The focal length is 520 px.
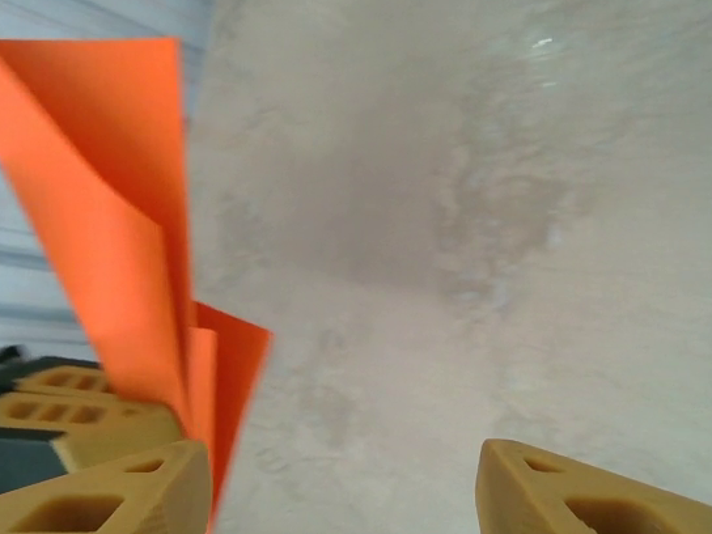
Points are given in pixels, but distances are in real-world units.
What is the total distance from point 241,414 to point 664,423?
0.563 ft

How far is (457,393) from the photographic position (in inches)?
11.53

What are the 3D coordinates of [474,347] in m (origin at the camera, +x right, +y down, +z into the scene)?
(0.066, 0.045, 0.289)

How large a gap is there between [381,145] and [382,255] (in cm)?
8.3

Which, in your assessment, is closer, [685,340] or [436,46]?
[685,340]

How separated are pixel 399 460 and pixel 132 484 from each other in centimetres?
26.8

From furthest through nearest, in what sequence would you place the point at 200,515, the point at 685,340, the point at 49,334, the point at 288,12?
the point at 49,334 → the point at 288,12 → the point at 685,340 → the point at 200,515

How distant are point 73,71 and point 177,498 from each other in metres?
0.143

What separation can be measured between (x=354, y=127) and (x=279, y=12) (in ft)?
0.726

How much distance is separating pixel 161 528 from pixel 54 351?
701 millimetres

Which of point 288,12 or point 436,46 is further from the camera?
point 288,12

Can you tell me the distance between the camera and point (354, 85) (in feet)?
1.370

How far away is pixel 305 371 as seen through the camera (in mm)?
409

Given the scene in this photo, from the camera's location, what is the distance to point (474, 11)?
1.078 ft

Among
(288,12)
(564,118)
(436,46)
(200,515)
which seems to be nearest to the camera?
(200,515)

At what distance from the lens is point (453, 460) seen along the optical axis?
0.287 metres

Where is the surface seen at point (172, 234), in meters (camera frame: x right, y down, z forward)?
(-0.062, -0.011, 0.172)

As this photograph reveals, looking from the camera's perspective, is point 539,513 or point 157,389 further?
point 157,389

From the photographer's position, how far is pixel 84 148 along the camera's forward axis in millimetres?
165

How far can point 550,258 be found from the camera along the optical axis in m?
0.262

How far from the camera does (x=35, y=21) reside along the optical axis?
609 millimetres

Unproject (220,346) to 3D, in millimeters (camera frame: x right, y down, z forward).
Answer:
(-54, 32, 204)

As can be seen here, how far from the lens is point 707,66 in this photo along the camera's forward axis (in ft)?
0.726
